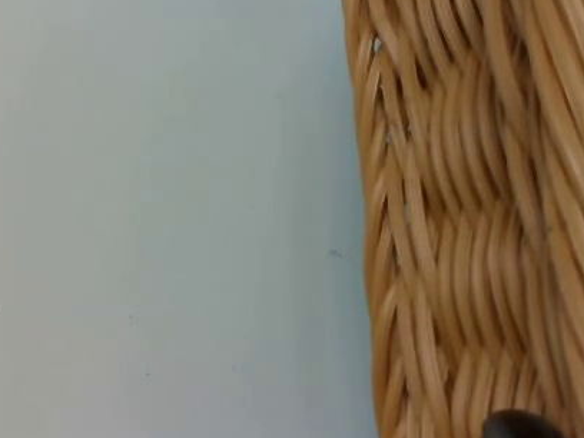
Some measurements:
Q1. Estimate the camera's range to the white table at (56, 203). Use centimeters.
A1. about 28.5 cm

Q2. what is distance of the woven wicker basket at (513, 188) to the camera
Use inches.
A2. about 5.4 in

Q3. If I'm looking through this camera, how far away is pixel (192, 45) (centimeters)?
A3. about 34.1 cm

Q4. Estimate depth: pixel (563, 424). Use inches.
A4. about 4.6 in

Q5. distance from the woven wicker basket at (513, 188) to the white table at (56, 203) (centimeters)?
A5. about 18.5 cm

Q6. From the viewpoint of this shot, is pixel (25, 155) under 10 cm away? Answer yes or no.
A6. no

